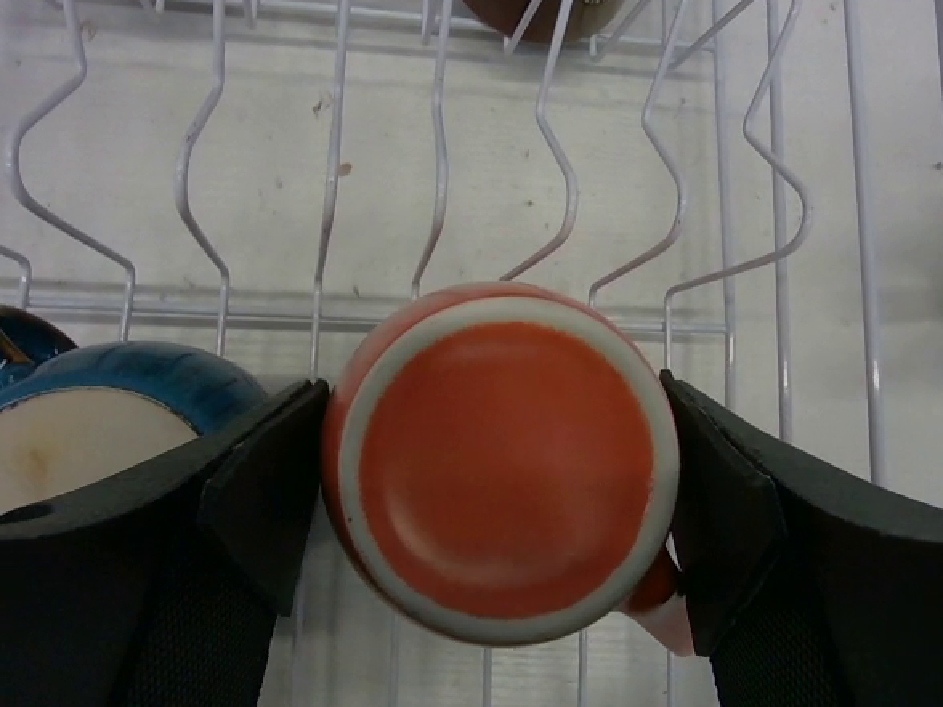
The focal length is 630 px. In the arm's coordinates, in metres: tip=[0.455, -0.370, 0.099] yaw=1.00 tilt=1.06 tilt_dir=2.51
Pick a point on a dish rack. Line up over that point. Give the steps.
Dish rack: at (626, 170)
Where the gripper would land: (488, 430)
Offset right in the picture ≈ 0.058 m
Offset up in the picture ≈ 0.105 m
Picture right, in the arm's axes = (cos(yaw), sin(yaw)) = (cos(1.00), sin(1.00)) = (0.540, 0.841)
Picture up, in the arm's axes = (-sin(yaw), cos(yaw)) = (-0.841, 0.540)
Move = offset right × picture right + offset up × picture up = 0.058 × (0.540, 0.841) + 0.105 × (-0.841, 0.540) = (-0.057, 0.105) m
Goal = tip + move = (0.455, -0.370) + (-0.057, 0.105) = (0.398, -0.265) m
Distance to move = √((-0.057)² + 0.105²) = 0.119 m
Lined up before the move (within 0.02 m)? 0.119 ≥ 0.02, so no
